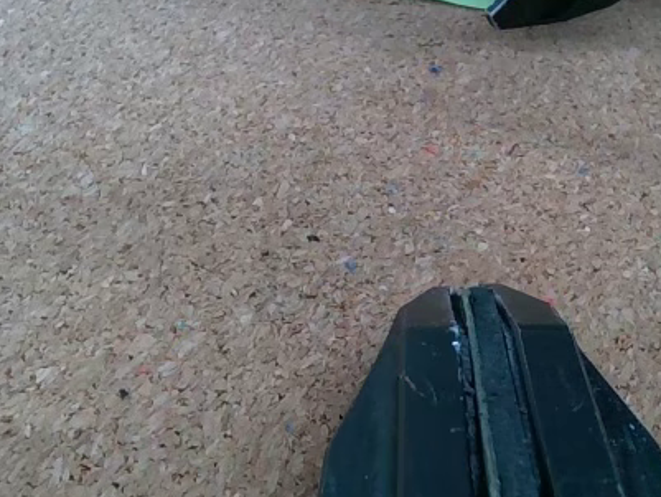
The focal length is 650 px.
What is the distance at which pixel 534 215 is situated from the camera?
4.74 inches

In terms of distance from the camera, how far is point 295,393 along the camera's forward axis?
10.1 centimetres

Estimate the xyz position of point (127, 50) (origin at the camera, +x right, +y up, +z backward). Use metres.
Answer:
(-0.049, 0.048, -0.165)

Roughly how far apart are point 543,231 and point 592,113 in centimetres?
3.9

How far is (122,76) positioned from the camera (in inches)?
6.22

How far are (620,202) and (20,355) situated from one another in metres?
0.11

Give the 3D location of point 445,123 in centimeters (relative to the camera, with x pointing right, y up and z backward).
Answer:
(2.5, 2.7, -14.0)

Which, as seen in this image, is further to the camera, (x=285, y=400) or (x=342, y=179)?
(x=342, y=179)

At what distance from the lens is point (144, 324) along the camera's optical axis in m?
0.11

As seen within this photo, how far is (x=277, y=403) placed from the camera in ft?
0.33

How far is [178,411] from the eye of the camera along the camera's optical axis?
3.97 inches

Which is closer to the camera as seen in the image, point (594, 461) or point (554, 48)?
point (594, 461)

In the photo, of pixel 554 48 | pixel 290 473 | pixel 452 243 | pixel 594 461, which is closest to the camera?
pixel 594 461

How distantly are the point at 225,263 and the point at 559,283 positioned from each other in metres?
0.06

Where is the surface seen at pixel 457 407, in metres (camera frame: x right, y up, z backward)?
(0.013, -0.017, -0.067)

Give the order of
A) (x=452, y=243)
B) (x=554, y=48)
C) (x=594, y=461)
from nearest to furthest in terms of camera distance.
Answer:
(x=594, y=461)
(x=452, y=243)
(x=554, y=48)

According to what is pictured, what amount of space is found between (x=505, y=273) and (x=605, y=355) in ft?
0.07

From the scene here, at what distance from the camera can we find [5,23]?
6.94 inches

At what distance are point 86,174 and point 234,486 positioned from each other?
0.244 feet

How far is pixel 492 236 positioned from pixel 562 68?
57mm

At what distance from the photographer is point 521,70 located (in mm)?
150

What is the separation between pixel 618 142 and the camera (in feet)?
0.43

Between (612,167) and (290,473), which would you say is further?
(612,167)
